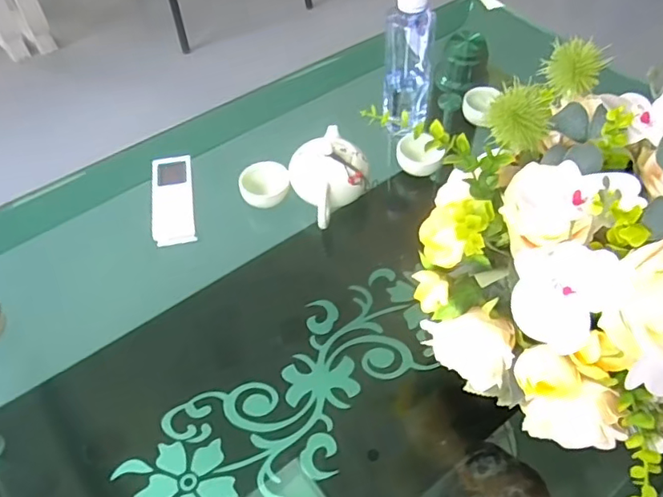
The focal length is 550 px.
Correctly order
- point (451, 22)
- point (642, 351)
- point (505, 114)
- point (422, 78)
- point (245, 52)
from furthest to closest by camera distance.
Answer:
point (245, 52) → point (451, 22) → point (422, 78) → point (505, 114) → point (642, 351)

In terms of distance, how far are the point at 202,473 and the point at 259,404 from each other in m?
0.099

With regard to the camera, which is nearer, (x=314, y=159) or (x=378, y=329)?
(x=314, y=159)

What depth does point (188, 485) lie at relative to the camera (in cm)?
63.0

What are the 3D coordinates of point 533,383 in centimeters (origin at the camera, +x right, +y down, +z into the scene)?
(14.0, 9.4, 37.3)

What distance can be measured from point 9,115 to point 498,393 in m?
1.884

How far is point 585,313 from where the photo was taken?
34.9 centimetres

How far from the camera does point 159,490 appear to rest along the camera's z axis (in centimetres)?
62.6

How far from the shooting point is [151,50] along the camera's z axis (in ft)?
6.002

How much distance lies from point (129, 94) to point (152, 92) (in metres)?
0.075

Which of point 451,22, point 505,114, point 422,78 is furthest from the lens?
point 451,22

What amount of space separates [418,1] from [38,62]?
156.3 centimetres

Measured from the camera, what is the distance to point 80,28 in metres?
1.809

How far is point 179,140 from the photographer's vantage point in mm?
722

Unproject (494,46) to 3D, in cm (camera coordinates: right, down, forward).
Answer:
(27.4, -34.0, 92.6)

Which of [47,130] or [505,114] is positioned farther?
[47,130]

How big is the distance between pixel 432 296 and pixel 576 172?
0.444 ft

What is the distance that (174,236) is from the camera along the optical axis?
628 millimetres

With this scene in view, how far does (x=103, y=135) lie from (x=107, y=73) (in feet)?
0.651

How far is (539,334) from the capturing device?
36.3cm

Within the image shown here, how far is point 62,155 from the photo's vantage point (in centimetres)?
185.3

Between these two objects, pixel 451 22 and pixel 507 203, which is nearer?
pixel 507 203

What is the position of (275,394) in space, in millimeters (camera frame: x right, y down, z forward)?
(-69, 182, 689)
